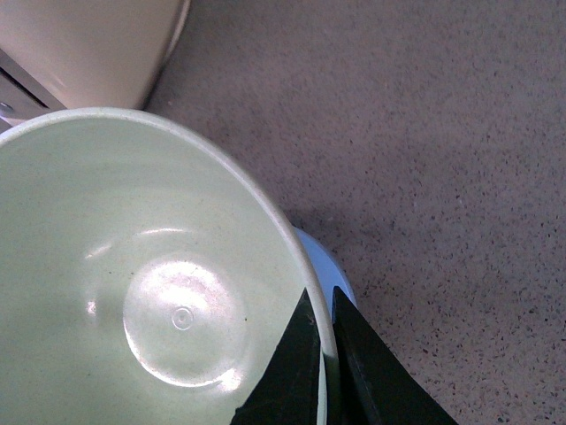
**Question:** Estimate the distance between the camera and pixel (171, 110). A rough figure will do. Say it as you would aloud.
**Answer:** three hundred thirty-five millimetres

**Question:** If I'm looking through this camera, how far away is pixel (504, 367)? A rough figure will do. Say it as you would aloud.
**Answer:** two hundred twelve millimetres

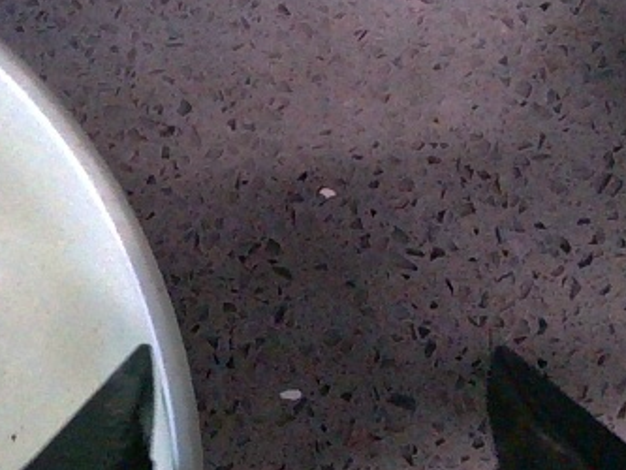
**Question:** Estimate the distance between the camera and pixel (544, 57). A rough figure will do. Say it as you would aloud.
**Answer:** one hundred twenty-nine millimetres

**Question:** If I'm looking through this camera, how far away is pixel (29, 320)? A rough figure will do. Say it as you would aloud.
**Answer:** one hundred twenty-four millimetres

